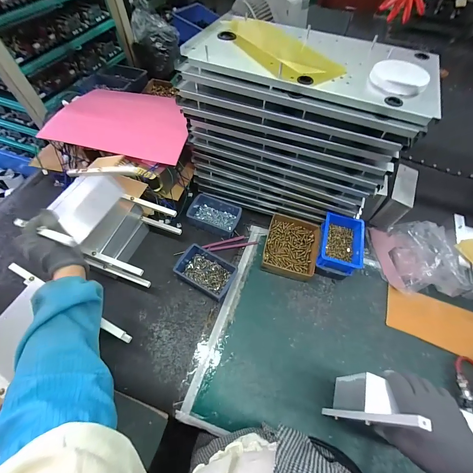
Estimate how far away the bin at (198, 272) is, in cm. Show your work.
Edges: (180, 257), (230, 286)
Real size ≈ 14.9 cm
Size in pixels = √((230 − 180)² + (286 − 257)²) = 58 px
Focal length ≈ 240 px
Depth = focal length × real size ÷ size in pixels = 240 × 14.9 ÷ 58 = 61.7 cm
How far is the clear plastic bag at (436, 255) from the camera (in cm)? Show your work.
Edges: (396, 270), (472, 270)
Real size ≈ 20.6 cm
Size in pixels = 472 − 396 = 76 px
Depth = focal length × real size ÷ size in pixels = 240 × 20.6 ÷ 76 = 65.1 cm
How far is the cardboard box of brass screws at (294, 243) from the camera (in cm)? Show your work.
Edges: (299, 219), (285, 276)
Real size ≈ 16.5 cm
Size in pixels = √((299 − 285)² + (276 − 219)²) = 59 px
Depth = focal length × real size ÷ size in pixels = 240 × 16.5 ÷ 59 = 67.1 cm
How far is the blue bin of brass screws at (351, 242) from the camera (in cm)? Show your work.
Edges: (341, 215), (341, 275)
Real size ≈ 15.4 cm
Size in pixels = 275 − 215 = 60 px
Depth = focal length × real size ÷ size in pixels = 240 × 15.4 ÷ 60 = 61.6 cm
